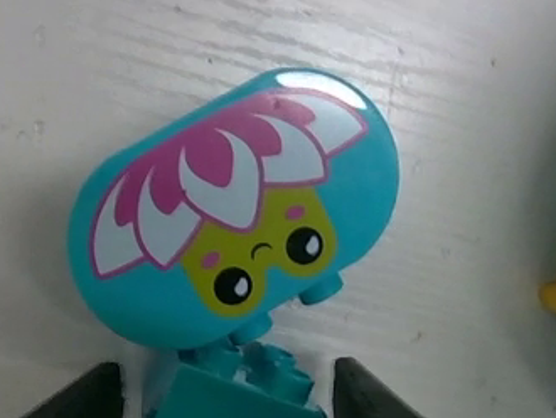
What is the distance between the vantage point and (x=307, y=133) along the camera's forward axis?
121 mm

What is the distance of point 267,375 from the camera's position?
12.8 cm

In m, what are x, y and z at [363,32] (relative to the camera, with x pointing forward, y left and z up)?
(0.154, -0.019, 0.039)

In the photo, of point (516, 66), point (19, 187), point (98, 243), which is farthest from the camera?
point (516, 66)

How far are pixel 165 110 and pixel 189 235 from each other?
3.9cm

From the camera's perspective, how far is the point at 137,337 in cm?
11.8

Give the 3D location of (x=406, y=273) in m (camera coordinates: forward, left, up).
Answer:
(0.160, -0.031, -0.016)

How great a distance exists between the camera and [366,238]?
12.5 centimetres

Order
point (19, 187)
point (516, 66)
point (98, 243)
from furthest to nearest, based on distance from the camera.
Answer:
point (516, 66) > point (19, 187) > point (98, 243)

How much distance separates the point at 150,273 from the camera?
11.7 centimetres

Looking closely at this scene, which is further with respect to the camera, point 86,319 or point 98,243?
point 86,319

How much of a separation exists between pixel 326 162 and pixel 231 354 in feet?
0.131

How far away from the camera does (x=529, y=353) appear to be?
0.168m

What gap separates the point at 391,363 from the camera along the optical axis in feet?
0.527

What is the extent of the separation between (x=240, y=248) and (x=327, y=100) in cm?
3.1

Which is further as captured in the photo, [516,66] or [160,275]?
[516,66]

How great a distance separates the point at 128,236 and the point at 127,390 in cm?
5.0

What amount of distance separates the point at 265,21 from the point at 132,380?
3.35 inches

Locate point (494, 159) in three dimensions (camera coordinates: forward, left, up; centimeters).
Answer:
(16.2, -5.1, 1.1)

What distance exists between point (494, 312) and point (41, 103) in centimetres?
11.6

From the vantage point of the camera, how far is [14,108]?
14.0cm

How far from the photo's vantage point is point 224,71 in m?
0.148

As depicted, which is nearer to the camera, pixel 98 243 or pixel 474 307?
pixel 98 243
